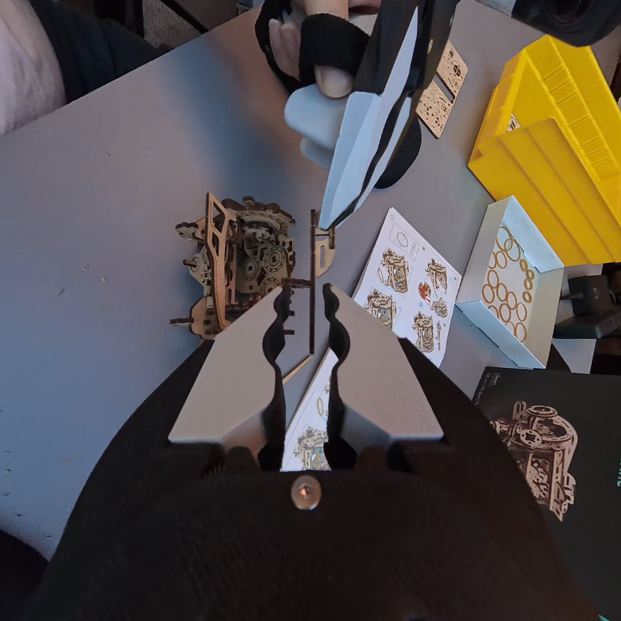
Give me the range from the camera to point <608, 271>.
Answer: It's about 2156 mm away.
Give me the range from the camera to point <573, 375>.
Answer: It's about 273 mm away.
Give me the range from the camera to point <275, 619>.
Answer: It's about 37 mm away.
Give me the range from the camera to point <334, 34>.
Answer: It's about 125 mm away.
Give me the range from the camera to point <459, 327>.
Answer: It's about 340 mm away.
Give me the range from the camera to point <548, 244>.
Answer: It's about 403 mm away.
